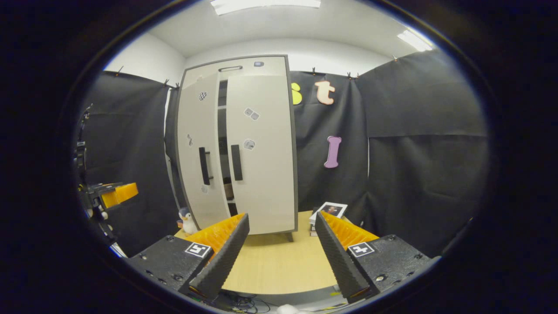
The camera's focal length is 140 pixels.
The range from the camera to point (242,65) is 48.6 centimetres.
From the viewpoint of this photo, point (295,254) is 52.6 centimetres away.
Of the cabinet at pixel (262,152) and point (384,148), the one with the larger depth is point (384,148).
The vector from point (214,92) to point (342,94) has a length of 114.2 centimetres.
